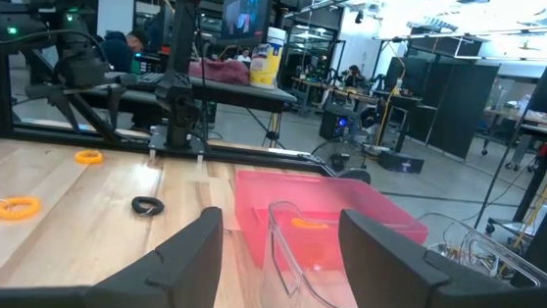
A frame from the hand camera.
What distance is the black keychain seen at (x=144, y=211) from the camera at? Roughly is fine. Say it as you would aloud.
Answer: forty-eight centimetres
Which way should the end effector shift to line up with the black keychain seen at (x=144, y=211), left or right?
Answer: left
